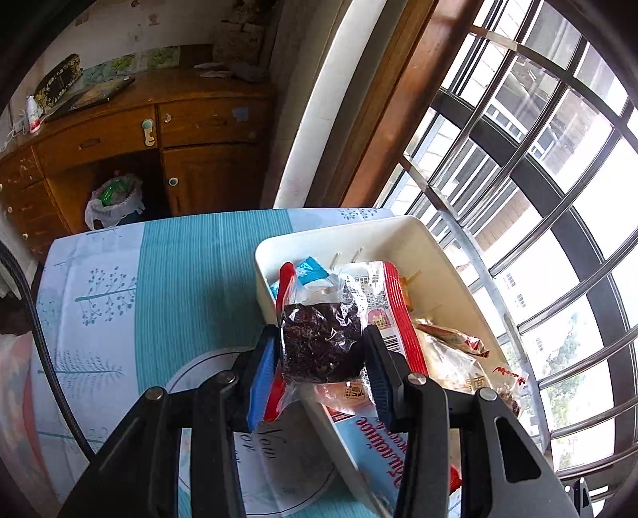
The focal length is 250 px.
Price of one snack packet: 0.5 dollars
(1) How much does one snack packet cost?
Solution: One snack packet costs 0.5 dollars.
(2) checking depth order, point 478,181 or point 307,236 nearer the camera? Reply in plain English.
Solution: Looking at point 478,181 and point 307,236, the camera sits closer to point 307,236.
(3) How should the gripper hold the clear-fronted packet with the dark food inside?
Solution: Grip it gently so the thin packaging doesn't tear and the food inside isn't crushed.
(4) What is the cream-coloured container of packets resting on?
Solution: A table with a blue and white patterned cover
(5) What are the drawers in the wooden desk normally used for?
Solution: They are normally used for storing small belongings out of sight.
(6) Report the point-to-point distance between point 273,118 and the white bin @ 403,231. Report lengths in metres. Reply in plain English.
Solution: A string stretched from point 273,118 to the white bin @ 403,231 would measure 0.539 m.
